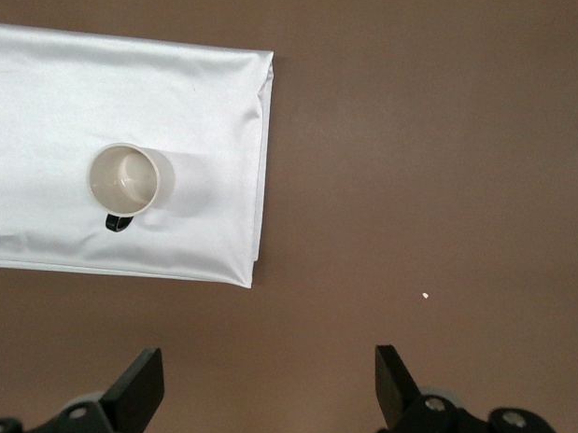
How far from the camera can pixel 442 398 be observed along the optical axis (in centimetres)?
10.5

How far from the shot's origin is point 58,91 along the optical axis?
0.53 metres

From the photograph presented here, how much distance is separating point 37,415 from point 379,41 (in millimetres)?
813

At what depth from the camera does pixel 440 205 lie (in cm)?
56.3

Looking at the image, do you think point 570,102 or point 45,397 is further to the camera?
point 45,397

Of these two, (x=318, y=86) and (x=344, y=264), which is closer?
(x=318, y=86)

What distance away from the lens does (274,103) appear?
0.54 m

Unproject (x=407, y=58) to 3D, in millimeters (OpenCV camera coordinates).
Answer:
(175, -234, 530)

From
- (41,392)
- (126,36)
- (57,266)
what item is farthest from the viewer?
(41,392)

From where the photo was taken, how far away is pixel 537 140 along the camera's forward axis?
0.55 m

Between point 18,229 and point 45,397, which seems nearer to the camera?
point 18,229

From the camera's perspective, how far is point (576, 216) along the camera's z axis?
0.57 m

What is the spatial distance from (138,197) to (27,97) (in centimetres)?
21.0

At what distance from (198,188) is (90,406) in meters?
0.46

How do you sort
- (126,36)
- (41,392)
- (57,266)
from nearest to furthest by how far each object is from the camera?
(126,36)
(57,266)
(41,392)

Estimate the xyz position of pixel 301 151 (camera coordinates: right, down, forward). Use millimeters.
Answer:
(19, -98, 548)

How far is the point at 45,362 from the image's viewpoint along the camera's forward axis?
59.0cm

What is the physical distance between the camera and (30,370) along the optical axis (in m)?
0.59

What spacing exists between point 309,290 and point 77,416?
1.615 feet

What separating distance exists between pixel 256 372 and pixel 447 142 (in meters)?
0.48

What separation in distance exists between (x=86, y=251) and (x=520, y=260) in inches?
27.16

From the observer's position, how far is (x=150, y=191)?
1.802 feet

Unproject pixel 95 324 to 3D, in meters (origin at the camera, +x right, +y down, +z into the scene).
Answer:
(-0.312, 0.174, 0.583)
